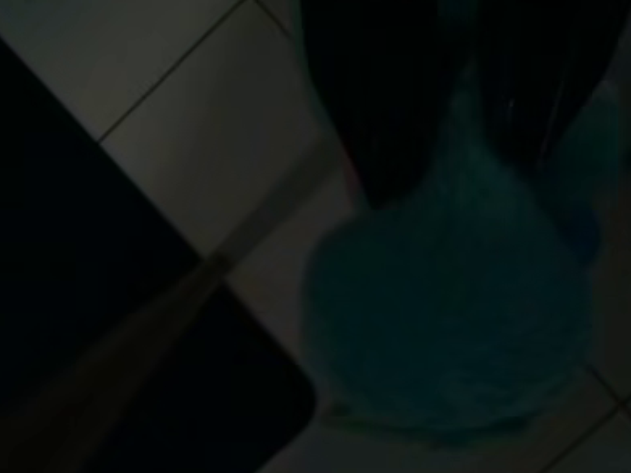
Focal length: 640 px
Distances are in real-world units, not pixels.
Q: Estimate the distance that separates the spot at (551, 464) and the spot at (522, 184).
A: 0.679 metres.
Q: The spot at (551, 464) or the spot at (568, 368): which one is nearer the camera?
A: The spot at (568, 368).
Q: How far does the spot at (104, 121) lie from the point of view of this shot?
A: 0.768 metres.
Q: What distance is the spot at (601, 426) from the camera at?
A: 0.658 metres.
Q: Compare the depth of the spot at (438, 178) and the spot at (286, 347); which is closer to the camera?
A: The spot at (438, 178).
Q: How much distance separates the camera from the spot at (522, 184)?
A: 0.088 metres.
